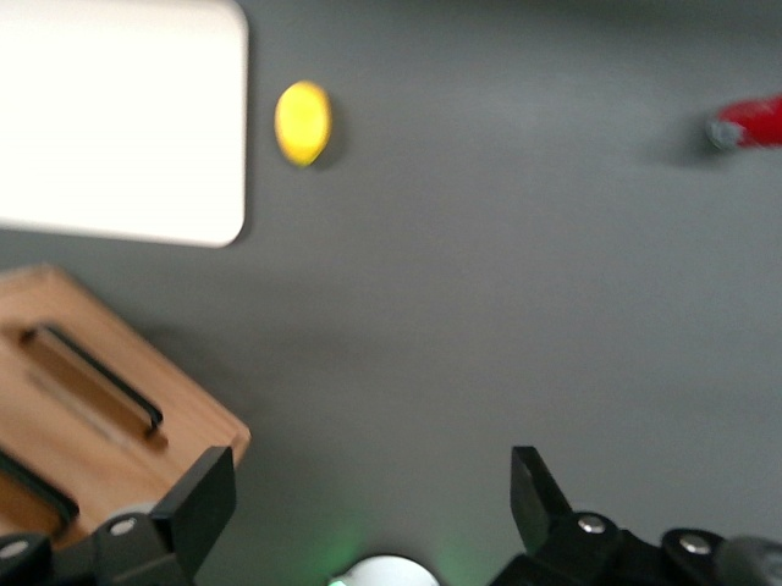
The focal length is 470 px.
For pointing at the yellow lemon, the required shift in the wrist image is up.
To bring the tool in line with the yellow lemon, nudge it left.
The camera depth at the yellow lemon is 19.7 inches.
